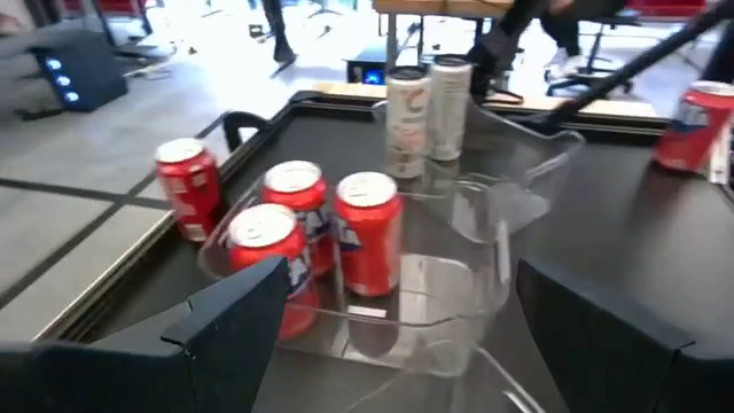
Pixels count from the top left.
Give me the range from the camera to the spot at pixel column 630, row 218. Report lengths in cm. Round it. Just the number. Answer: 50
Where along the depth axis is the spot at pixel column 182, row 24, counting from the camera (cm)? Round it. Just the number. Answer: 401
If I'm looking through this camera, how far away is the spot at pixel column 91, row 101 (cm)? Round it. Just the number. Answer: 266
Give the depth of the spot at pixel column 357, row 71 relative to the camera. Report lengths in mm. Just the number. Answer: 2156
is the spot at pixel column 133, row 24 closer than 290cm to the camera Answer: No
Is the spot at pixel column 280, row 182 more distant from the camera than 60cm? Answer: No
